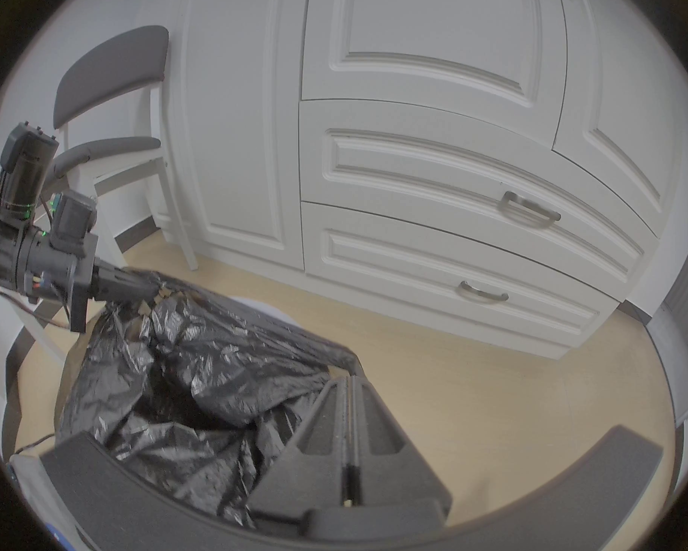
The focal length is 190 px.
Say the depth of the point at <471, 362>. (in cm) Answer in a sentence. The point at <471, 362> has a depth from the camera of 39.2 cm.
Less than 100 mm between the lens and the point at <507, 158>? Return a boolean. False
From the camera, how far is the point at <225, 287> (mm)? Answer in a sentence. In this image, the depth of the point at <225, 287> is roughly 529 mm.
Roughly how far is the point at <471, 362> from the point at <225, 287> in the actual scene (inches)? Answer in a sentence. The segment joining the point at <471, 362> and the point at <225, 287> has a length of 27.4 in.
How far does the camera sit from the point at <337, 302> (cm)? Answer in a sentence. The point at <337, 302> lies at roughly 51.8 cm from the camera.
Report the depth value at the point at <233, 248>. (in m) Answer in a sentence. The range from the camera to the point at <233, 248> is 0.531 m.
